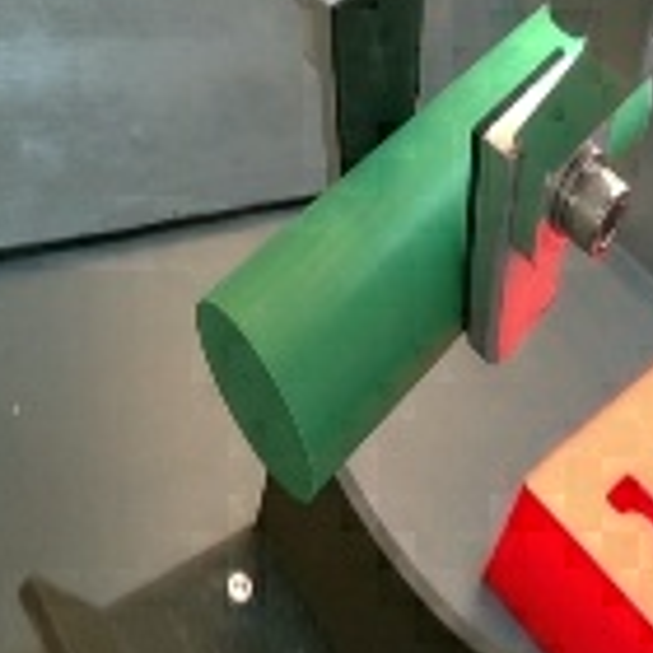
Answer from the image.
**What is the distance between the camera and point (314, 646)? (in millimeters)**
282 millimeters

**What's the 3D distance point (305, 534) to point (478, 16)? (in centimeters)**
46.2 centimeters

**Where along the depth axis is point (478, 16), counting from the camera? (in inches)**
25.1 inches

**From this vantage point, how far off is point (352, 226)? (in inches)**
4.9 inches

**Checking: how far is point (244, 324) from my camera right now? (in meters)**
0.118 meters

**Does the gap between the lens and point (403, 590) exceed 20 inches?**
no

